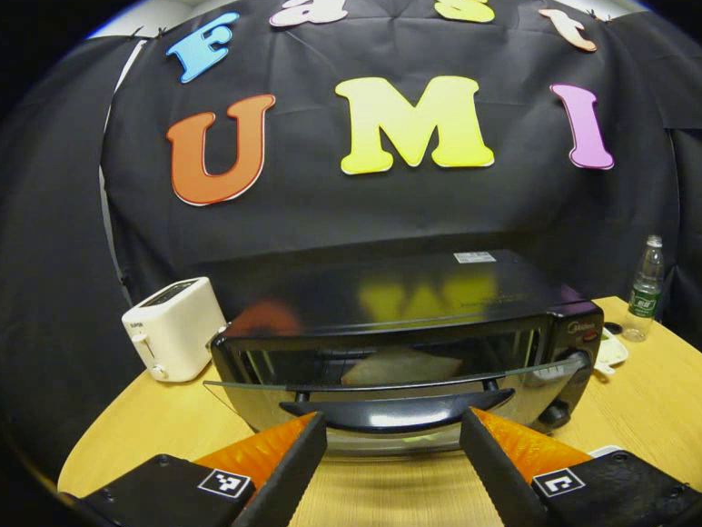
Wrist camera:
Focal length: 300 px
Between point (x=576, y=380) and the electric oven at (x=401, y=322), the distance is 6 inches.
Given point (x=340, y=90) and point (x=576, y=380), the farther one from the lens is point (x=340, y=90).
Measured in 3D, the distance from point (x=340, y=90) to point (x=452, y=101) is 10 inches.
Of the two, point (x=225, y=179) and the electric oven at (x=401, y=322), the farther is point (x=225, y=179).
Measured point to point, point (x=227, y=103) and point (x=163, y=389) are 28 inches apart.
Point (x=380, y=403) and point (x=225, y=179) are 25 inches apart.
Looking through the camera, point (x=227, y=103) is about 22 inches away.
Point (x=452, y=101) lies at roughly 21 inches from the camera.
